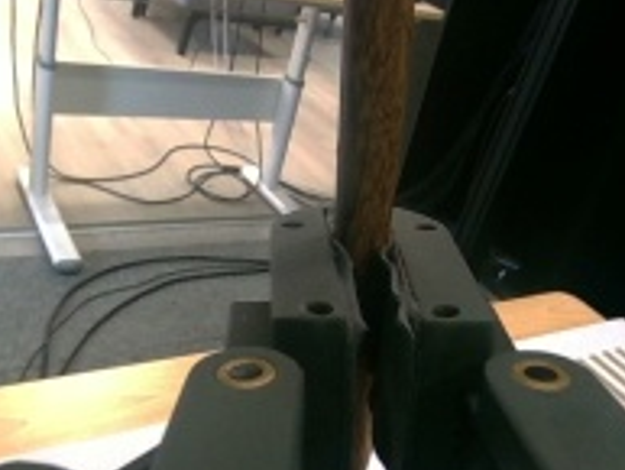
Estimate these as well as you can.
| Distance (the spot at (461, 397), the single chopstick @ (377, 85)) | 3.9 cm |
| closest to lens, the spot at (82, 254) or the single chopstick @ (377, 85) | the single chopstick @ (377, 85) |
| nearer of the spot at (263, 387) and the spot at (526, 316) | the spot at (263, 387) |
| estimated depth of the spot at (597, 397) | 7.0 cm |
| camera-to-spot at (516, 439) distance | 6.5 cm |
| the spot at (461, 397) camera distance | 8.3 cm |
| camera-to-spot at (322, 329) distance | 8.2 cm |
